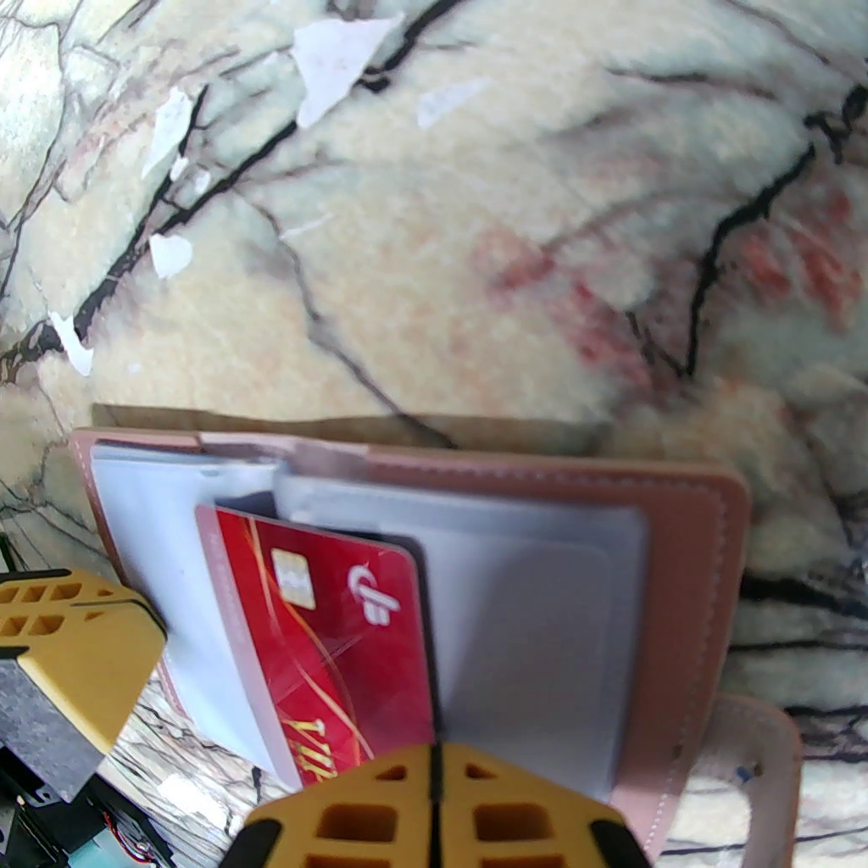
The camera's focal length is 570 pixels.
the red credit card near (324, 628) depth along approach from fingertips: 1.6 cm.
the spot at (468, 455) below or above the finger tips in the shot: Above.
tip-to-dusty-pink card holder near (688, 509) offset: Right 3.1 cm / up 4.4 cm / forward 0.1 cm.
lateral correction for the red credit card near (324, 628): Left 2.4 cm.
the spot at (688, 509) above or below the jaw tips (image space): Above.
